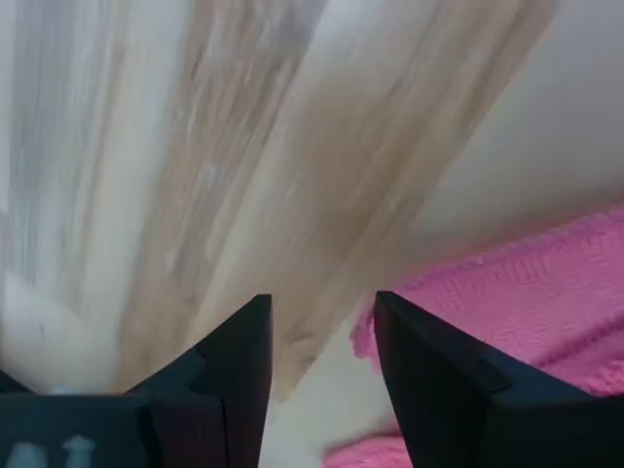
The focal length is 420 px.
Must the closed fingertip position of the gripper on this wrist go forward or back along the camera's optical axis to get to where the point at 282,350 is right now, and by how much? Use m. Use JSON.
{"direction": "forward", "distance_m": 0.037}

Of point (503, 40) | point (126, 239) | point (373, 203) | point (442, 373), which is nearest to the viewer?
point (442, 373)

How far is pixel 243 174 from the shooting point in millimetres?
123

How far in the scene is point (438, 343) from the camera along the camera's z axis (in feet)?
0.251

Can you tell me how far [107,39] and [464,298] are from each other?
12.3 centimetres

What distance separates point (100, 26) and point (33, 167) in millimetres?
61

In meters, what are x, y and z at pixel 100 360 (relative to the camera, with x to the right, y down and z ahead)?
(-0.095, 0.057, 0.181)

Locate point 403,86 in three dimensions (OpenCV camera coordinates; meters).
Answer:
(0.021, -0.035, 0.101)

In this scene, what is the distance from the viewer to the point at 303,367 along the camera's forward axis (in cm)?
14.7

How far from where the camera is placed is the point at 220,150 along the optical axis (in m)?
0.122

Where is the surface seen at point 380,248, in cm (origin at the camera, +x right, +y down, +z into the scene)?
(1.9, 0.4, 12.0)

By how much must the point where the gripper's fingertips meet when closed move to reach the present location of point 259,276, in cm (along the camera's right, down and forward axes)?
(-2.0, -0.6, 2.7)

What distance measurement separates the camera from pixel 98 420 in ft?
0.111

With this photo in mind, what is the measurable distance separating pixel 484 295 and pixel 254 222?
6.7cm

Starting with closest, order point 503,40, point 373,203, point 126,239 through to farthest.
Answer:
1. point 503,40
2. point 373,203
3. point 126,239

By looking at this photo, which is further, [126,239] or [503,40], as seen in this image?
[126,239]

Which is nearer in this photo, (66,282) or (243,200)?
(243,200)

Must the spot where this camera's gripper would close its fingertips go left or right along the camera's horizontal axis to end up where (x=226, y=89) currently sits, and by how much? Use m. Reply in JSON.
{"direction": "left", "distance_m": 0.026}

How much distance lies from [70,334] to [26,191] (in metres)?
0.067

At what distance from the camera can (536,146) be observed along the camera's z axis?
0.325ft

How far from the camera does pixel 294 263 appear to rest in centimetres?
13.0

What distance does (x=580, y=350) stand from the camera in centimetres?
10.9

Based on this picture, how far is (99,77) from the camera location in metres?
0.123

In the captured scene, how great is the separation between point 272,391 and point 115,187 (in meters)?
0.093

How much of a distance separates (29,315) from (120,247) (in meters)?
0.076

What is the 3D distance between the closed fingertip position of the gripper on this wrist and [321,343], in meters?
0.034
